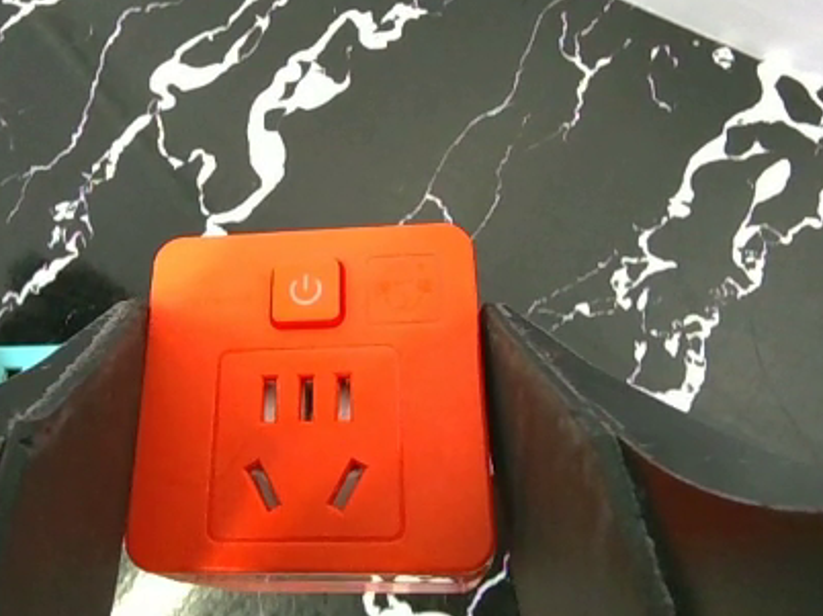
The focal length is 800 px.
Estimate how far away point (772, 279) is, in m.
0.216
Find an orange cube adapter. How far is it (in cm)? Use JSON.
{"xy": [316, 451], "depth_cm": 12.8}
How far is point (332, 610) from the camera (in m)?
0.205
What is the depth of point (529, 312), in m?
0.225
